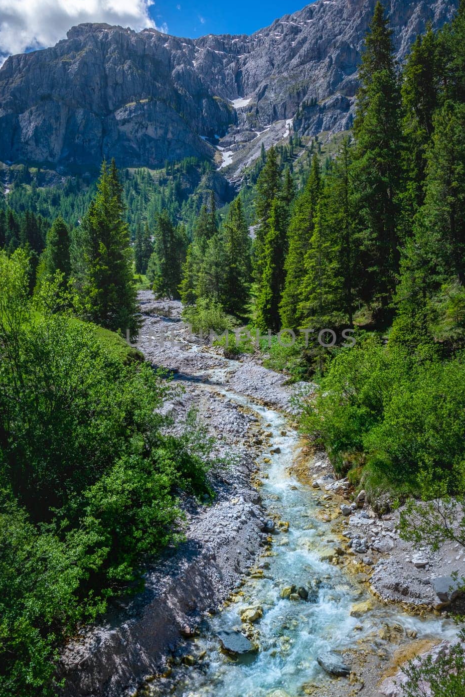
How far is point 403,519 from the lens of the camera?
1089cm

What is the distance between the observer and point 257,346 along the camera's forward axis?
41.9 meters

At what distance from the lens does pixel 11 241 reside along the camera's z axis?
7761cm

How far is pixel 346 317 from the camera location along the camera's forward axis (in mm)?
31469

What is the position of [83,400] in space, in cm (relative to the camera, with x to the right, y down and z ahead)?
(-488, 168, 1354)

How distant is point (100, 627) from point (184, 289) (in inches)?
2129

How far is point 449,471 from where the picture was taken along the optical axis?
41.7 ft

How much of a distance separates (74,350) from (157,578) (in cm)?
760

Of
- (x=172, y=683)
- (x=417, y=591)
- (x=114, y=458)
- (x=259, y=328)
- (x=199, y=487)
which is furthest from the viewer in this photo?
(x=259, y=328)

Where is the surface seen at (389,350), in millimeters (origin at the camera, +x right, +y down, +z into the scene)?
(8936, 117, 23125)

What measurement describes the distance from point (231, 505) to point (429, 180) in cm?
2189

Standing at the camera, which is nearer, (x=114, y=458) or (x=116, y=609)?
(x=116, y=609)

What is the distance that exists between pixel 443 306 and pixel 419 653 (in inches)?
817

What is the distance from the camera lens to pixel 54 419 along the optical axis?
1287 centimetres

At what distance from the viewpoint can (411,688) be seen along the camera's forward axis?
793 cm

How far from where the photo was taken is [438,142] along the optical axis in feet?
73.6

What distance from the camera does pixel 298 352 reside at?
33.9 meters

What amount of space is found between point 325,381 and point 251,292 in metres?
43.5

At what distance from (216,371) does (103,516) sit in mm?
25519

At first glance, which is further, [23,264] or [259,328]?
[259,328]

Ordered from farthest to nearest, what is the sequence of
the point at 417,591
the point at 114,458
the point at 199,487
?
the point at 199,487 > the point at 114,458 > the point at 417,591

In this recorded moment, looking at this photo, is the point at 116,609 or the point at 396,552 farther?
the point at 396,552

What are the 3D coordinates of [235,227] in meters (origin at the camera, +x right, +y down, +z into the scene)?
(0.48, -16.30, 54.33)
